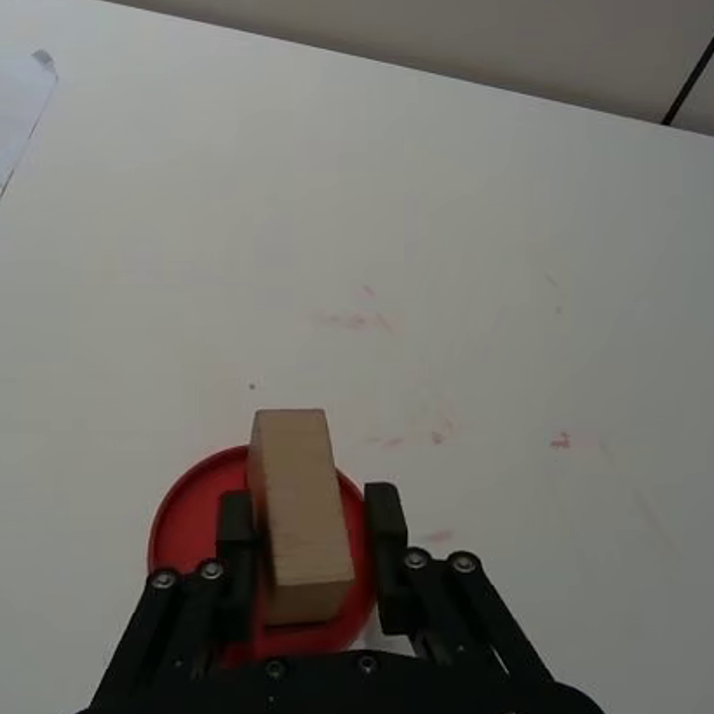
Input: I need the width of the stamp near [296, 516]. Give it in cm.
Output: Around 2.1 centimeters, I'd say.
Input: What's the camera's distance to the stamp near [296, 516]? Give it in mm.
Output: It's 164 millimeters away.
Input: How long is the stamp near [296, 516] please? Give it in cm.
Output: 5.2 centimeters or so.
